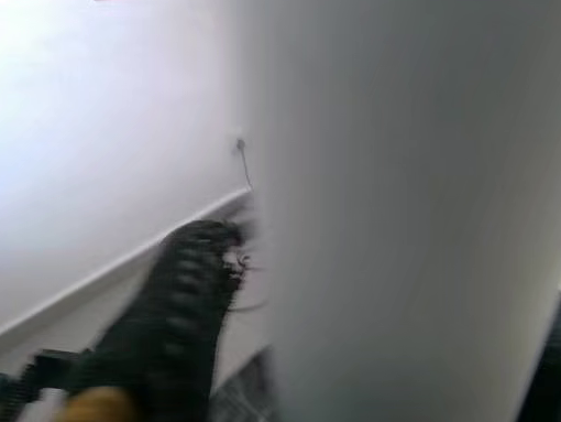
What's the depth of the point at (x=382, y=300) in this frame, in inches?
roughly 2.0 inches

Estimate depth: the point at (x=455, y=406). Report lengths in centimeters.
roughly 5.8 centimeters

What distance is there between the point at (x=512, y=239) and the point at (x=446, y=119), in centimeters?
roughly 1.7 centimeters

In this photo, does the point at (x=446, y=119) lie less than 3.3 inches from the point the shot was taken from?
yep

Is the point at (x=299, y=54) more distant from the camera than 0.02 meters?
yep

